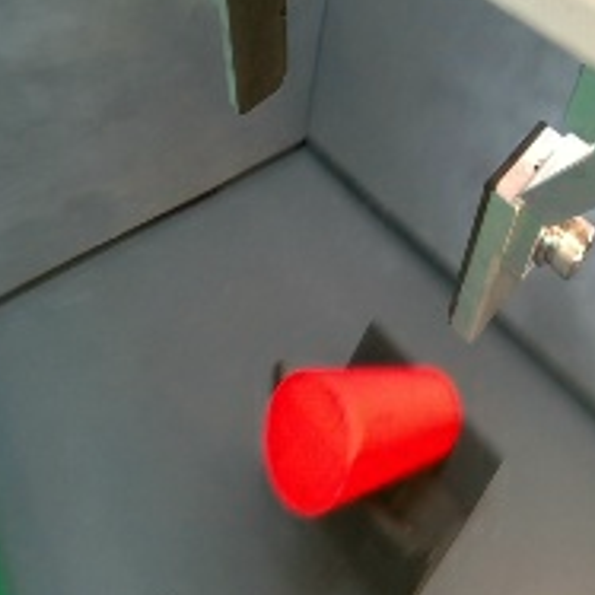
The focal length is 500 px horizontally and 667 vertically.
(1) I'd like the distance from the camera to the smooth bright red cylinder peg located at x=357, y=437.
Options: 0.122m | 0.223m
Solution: 0.223m
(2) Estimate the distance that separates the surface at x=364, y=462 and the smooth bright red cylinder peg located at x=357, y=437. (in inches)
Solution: 0.4in
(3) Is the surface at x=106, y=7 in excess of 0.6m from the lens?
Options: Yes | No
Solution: No
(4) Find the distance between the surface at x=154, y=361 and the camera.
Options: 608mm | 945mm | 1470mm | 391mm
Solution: 391mm
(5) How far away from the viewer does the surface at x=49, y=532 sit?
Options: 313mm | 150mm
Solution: 313mm
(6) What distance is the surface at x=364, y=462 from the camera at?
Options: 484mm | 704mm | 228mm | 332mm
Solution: 228mm
